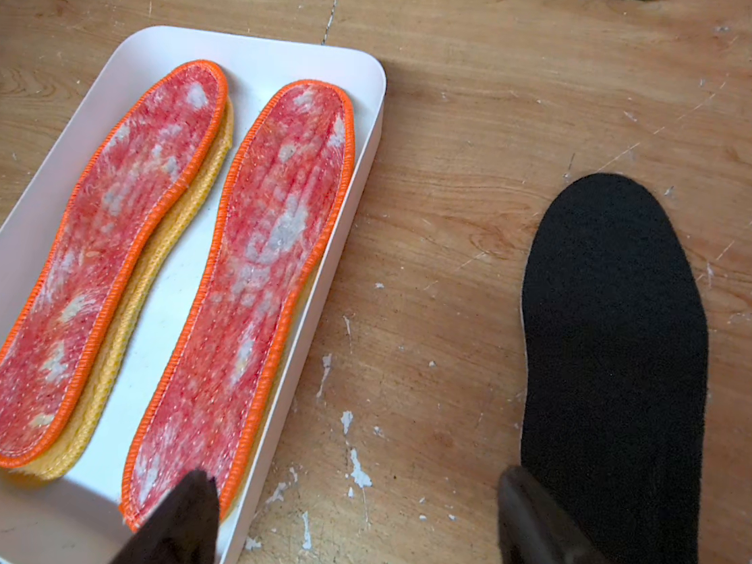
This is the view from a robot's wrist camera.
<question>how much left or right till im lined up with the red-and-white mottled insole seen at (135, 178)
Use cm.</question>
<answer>13.5 to the left</answer>
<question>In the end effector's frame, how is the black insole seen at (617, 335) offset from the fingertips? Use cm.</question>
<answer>12.4 to the right, then 4.9 down, then 11.1 forward</answer>
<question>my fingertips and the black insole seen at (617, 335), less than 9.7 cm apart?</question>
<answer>no</answer>
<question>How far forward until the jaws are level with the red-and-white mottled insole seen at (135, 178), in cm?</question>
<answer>19.9</answer>
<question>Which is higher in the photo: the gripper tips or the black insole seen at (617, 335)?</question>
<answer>the black insole seen at (617, 335)</answer>
